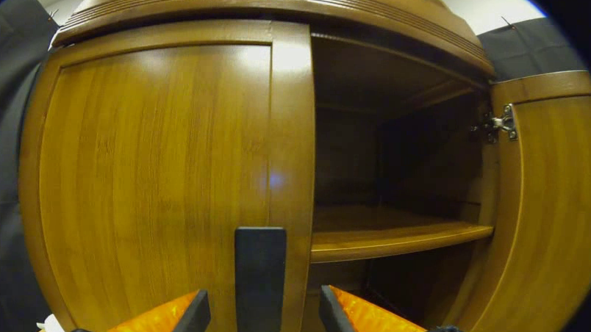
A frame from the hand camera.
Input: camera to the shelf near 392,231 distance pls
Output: approx. 25.4cm
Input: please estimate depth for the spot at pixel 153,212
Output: approx. 14.6cm
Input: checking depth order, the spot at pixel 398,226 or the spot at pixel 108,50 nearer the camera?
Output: the spot at pixel 108,50
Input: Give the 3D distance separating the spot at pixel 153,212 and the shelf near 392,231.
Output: approx. 25.1cm
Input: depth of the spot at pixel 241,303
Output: approx. 12.1cm
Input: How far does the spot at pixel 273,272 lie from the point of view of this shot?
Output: approx. 12.7cm
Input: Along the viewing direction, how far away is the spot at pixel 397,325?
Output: approx. 8.0cm
